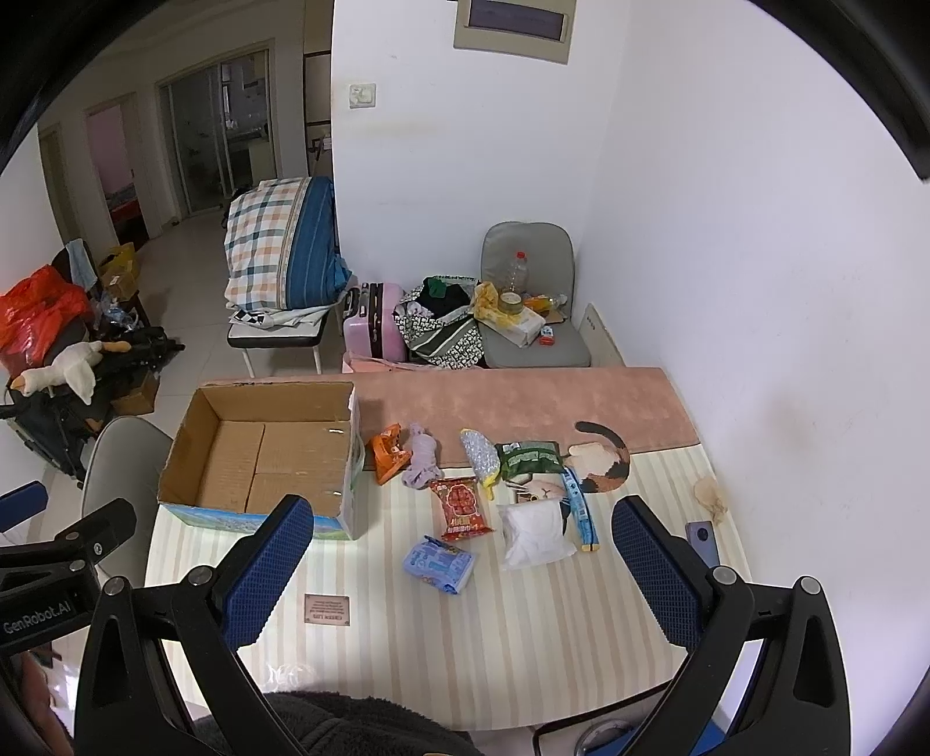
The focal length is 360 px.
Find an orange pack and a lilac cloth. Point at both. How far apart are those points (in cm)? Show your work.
Orange pack: pixel (387, 454), depth ≈ 60.5 cm
Lilac cloth: pixel (421, 459), depth ≈ 62.3 cm
Gap across the image ≈ 5.7 cm
Depth gap = 62.3 - 60.5 = 1.8 cm
Distance = √(gap across the image² + depth gap²) = √(5.7² + 1.8²) = 6.0 cm
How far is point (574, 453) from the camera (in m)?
0.692
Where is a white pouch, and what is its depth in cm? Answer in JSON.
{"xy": [535, 534], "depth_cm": 52.8}
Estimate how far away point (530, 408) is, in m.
0.757
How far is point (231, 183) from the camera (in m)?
3.193
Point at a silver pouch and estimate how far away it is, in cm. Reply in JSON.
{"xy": [480, 457], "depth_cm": 63.5}
